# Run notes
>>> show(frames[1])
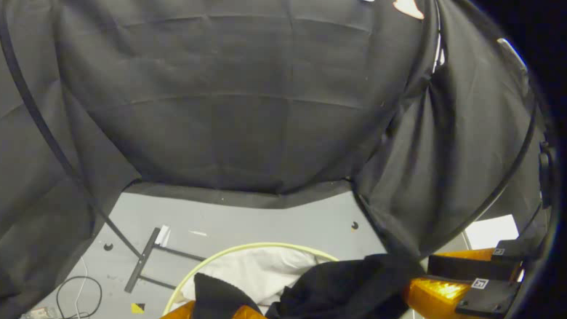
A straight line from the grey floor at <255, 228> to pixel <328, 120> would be 59 cm long.
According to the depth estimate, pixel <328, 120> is 86 cm from the camera.
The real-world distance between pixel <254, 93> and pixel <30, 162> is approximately 88 cm.
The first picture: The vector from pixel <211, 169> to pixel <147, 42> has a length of 65 cm.
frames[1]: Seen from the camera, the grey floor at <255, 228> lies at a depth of 97 cm.
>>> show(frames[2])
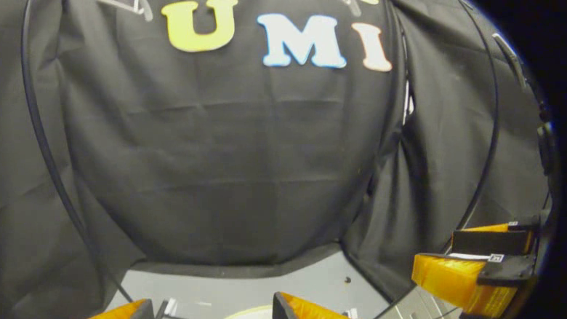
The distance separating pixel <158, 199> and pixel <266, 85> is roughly 69 cm.
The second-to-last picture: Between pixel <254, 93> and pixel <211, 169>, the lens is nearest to pixel <254, 93>.
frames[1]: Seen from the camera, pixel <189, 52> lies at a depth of 63 cm.
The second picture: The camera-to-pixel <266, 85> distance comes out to 83 cm.
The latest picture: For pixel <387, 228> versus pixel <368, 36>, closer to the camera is pixel <368, 36>.
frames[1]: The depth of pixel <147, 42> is 58 cm.
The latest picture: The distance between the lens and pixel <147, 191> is 83 cm.
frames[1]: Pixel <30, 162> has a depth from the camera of 46 cm.
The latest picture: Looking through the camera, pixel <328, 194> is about 101 cm away.
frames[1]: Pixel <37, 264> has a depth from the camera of 47 cm.
